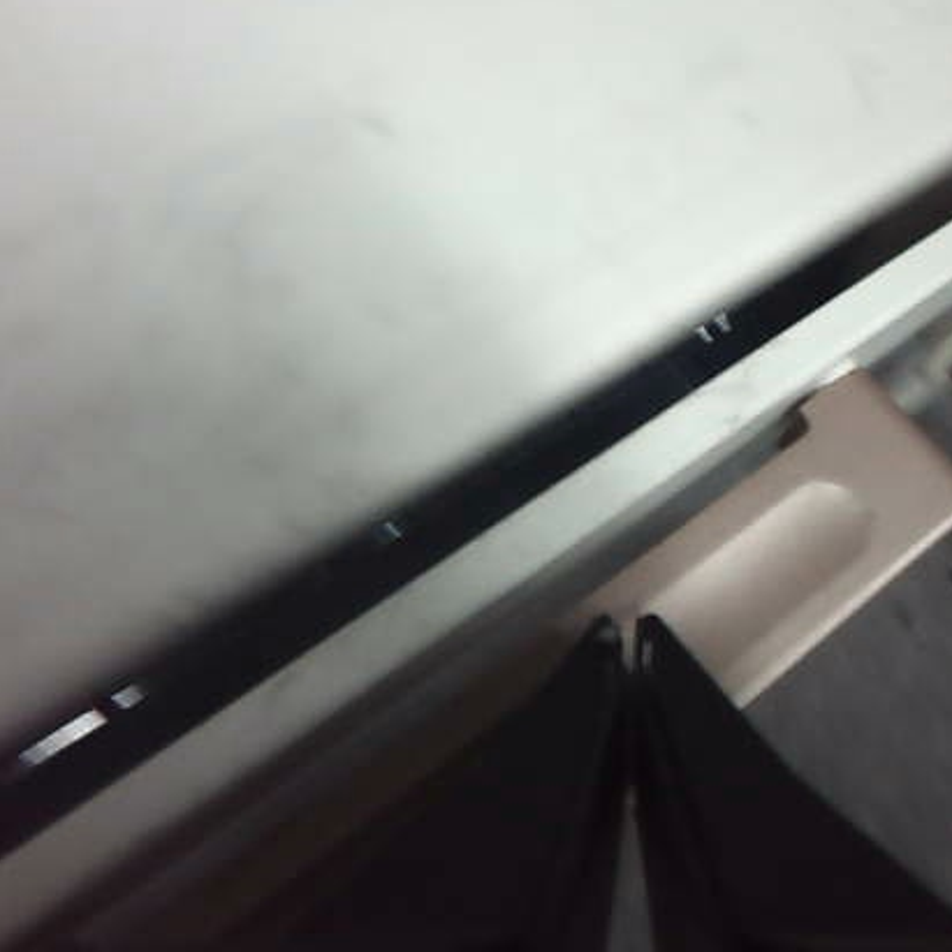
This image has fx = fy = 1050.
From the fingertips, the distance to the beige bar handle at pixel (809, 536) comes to 2.5 centimeters.
